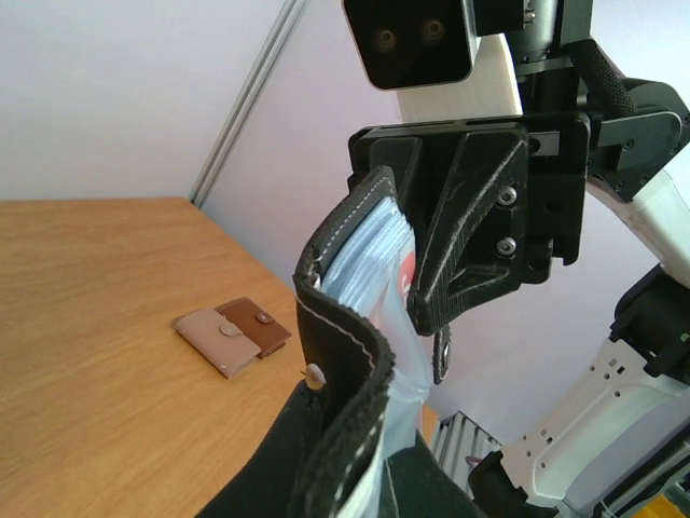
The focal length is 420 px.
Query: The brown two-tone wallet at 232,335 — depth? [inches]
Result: about 23.9 in
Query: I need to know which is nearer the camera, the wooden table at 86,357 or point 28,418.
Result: point 28,418
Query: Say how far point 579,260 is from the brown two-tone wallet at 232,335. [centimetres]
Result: about 58.1 cm
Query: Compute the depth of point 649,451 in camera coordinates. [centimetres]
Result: about 70.8 cm
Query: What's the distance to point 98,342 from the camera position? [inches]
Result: about 19.4 in
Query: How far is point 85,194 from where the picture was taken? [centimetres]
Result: about 71.7 cm
